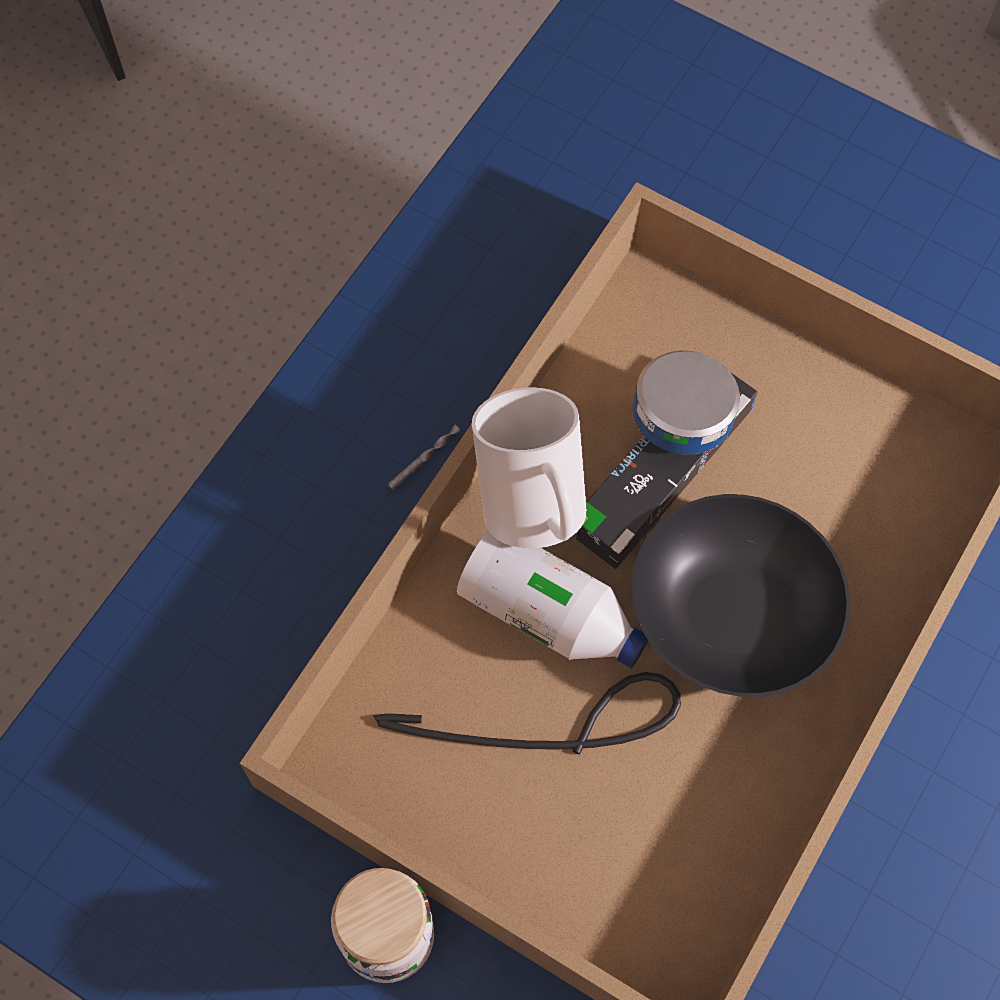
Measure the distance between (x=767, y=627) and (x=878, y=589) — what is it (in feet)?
0.333

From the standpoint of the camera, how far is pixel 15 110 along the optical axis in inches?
103.97

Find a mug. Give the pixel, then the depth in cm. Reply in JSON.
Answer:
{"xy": [530, 479], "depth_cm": 124.6}

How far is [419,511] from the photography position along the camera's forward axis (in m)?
1.306

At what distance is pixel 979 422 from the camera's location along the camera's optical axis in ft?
4.657

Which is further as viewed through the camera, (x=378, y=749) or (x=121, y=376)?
(x=121, y=376)

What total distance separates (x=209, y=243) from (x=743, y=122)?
47.65 inches

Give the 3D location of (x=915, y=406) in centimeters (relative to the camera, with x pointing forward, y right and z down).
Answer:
(142.5, 35.9, -8.1)

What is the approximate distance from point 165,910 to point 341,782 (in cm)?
16.4

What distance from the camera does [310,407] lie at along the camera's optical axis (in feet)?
4.676

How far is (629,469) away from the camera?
4.462 feet

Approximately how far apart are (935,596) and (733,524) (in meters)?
0.172

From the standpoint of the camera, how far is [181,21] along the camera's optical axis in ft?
8.896

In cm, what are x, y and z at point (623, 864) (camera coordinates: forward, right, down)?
(127.0, 9.5, 28.1)

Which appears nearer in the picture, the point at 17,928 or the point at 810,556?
the point at 17,928

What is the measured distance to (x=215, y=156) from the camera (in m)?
2.608

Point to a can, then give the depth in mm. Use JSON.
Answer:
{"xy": [685, 402], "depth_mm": 1338}

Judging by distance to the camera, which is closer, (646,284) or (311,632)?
(311,632)

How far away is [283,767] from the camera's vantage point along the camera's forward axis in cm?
129.9
